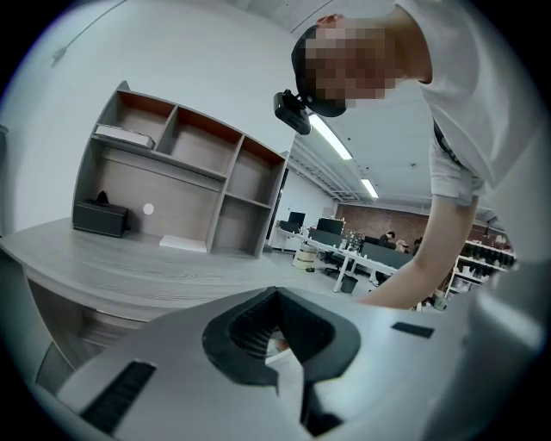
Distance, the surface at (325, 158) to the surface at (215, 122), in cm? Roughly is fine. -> 345 cm
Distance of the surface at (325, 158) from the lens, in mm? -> 3204 mm
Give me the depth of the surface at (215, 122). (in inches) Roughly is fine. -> 17 in
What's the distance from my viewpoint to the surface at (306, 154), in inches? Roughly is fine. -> 124 in
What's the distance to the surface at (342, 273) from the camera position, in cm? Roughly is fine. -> 224 cm
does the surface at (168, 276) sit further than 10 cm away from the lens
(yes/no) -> yes
